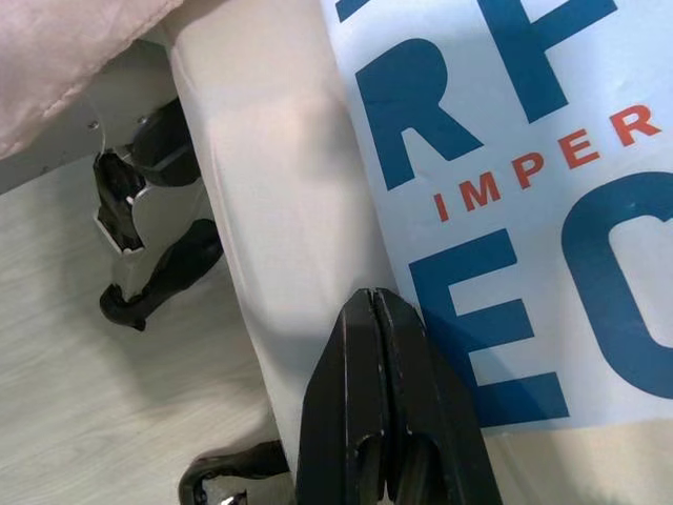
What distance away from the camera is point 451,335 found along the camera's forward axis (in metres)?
0.091

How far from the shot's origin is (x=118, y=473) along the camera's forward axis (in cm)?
54.2

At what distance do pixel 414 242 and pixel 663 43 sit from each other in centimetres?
6.0

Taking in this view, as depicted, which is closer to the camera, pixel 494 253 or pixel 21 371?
pixel 494 253

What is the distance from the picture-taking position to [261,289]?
12.5 cm

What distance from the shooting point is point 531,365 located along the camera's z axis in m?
0.084

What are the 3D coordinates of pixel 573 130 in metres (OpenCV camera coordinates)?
(0.048, -0.024, 0.084)

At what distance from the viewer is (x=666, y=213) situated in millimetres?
75

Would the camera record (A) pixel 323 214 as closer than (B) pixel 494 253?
No

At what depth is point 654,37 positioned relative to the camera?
0.080 meters

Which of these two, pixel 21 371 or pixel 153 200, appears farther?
pixel 21 371

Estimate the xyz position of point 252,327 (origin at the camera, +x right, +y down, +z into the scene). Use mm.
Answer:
(-24, 24, 127)

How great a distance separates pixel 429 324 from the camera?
94mm

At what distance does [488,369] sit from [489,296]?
0.050 feet

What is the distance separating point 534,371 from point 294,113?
0.095 m

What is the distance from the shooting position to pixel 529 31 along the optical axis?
0.091 metres

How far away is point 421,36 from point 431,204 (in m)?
0.042

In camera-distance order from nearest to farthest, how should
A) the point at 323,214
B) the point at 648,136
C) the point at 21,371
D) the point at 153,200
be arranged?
the point at 648,136 < the point at 323,214 < the point at 153,200 < the point at 21,371

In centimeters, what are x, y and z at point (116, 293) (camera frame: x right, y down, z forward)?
(-28.2, 5.7, 54.6)

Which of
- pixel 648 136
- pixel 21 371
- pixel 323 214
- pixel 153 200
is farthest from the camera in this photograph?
pixel 21 371

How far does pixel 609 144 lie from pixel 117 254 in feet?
1.672

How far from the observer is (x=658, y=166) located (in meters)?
0.077

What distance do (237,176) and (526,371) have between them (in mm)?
98
